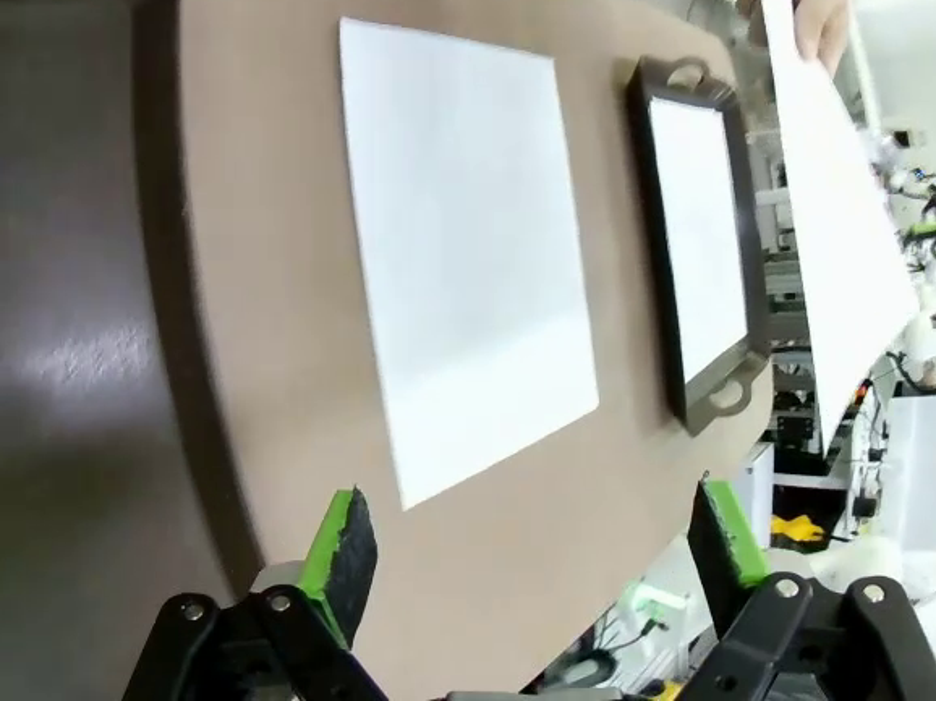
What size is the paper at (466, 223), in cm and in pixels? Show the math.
Physical size ≈ 30.0 cm
Edge pixels: (441, 36), (499, 461)
Size in the image = √((499 - 441)² + (461 - 36)²) = 429 px
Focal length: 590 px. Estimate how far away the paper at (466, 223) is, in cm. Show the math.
Distance from the camera = focal length × physical size / size in the image = 590 × 30.0 / 429 = 41.3 cm
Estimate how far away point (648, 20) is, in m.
0.59
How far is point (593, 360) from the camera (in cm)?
49.3
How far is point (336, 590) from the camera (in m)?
0.10
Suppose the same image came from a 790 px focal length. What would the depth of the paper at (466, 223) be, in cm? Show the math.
Distance from the camera = focal length × physical size / size in the image = 790 × 30.0 / 429 = 55.2 cm
